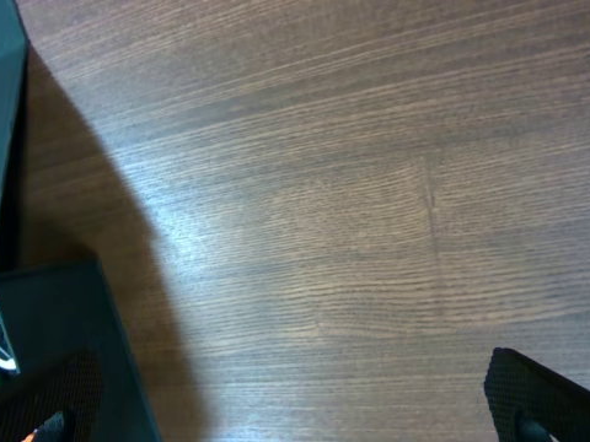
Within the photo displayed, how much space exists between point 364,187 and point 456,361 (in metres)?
0.116

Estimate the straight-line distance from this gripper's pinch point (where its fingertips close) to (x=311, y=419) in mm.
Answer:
187

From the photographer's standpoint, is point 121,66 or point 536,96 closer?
point 536,96

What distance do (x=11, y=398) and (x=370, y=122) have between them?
0.691 feet

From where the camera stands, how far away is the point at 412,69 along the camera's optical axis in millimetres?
227

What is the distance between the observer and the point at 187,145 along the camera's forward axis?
0.263 metres

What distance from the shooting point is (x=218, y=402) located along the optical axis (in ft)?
0.891

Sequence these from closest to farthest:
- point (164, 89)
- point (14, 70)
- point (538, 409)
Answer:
point (538, 409)
point (164, 89)
point (14, 70)

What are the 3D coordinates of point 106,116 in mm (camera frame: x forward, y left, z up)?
(276, 131, 73)

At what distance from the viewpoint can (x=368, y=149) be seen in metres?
0.236

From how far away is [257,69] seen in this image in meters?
0.248

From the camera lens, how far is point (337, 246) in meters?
0.244

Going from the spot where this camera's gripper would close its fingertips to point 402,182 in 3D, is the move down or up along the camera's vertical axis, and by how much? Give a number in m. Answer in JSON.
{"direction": "up", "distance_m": 0.057}

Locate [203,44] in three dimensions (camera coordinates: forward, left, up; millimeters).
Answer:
(256, 59, 114)

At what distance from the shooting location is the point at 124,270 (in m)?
0.282

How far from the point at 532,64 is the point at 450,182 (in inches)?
2.95

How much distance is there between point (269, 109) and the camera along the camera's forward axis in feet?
0.815

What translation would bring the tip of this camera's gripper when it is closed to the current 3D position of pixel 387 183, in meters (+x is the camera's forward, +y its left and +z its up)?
(0.140, -0.055, 0.057)

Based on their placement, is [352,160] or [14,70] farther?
[14,70]

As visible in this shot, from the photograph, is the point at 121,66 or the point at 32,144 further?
the point at 32,144

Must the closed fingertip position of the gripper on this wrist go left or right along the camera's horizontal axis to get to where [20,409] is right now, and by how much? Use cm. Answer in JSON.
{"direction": "left", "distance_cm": 4.7}

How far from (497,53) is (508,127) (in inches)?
1.60

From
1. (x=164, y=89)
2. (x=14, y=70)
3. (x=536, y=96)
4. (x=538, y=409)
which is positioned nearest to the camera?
(x=538, y=409)

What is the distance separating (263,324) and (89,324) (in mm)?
114

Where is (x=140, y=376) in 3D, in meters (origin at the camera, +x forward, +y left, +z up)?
(0.285, 0.110, -0.111)

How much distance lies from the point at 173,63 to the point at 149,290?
155 millimetres

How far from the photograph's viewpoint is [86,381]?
0.291 feet
